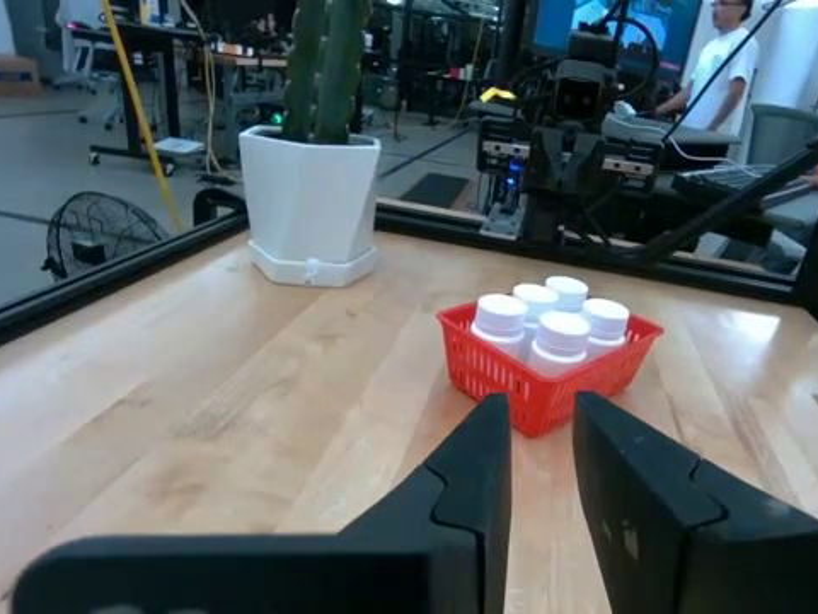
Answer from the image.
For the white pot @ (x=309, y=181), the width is 12.3 centimeters.
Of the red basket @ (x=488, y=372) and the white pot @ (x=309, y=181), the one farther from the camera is the white pot.
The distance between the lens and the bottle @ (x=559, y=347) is 37.8 centimeters.
